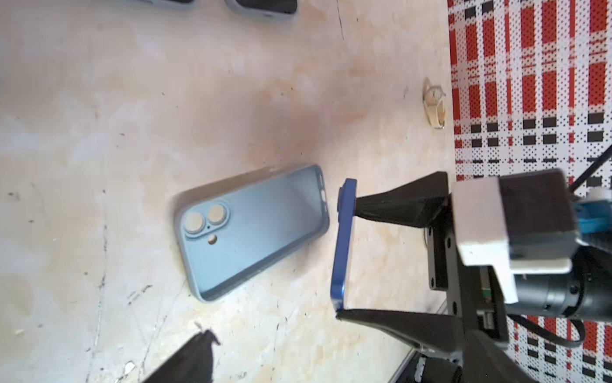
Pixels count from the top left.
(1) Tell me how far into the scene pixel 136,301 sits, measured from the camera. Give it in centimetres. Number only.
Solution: 21.2
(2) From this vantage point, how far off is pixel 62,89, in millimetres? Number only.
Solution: 181
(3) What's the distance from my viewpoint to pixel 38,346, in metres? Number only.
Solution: 0.182
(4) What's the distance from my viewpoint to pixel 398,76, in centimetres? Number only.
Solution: 42.6
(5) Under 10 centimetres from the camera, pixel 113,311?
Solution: no
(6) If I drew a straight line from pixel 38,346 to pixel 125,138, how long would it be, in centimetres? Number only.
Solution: 11.7
